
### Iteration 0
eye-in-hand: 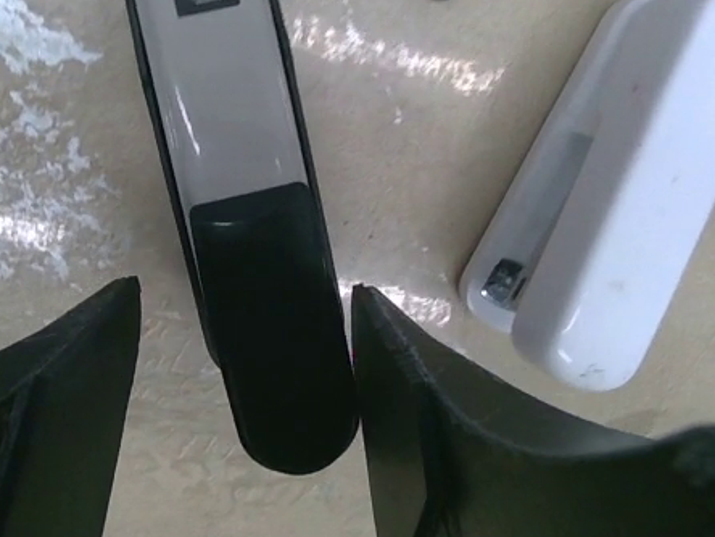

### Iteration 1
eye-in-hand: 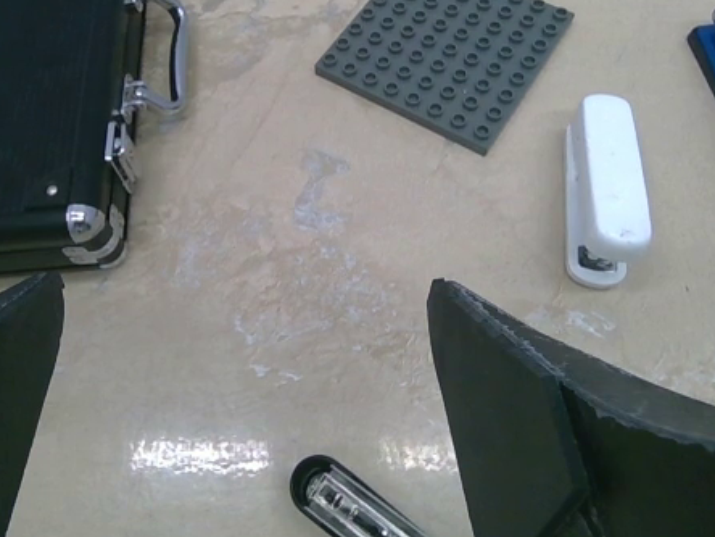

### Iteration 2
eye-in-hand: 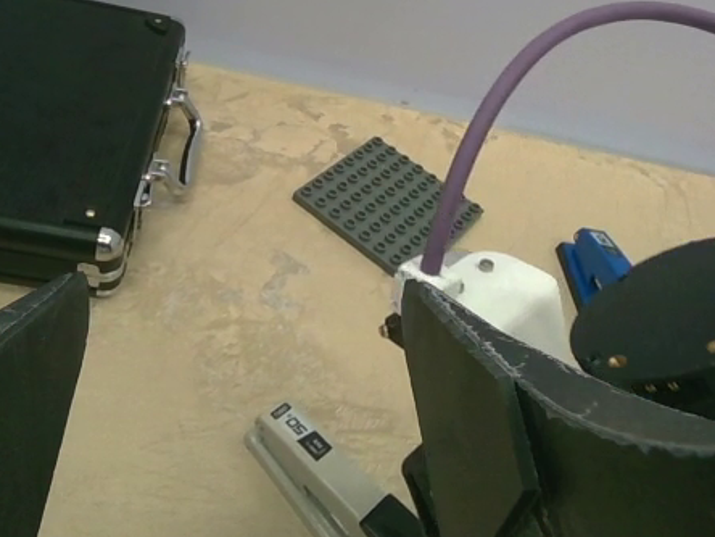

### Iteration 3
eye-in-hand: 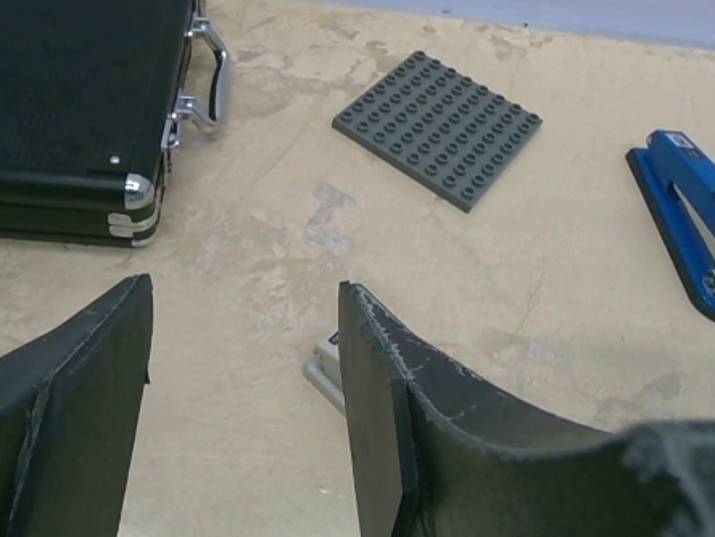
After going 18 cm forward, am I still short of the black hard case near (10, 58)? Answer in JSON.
{"answer": true}
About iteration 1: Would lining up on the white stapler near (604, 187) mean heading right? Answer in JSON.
{"answer": true}
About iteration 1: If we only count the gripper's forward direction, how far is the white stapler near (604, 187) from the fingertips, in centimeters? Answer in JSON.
{"answer_cm": 12.9}
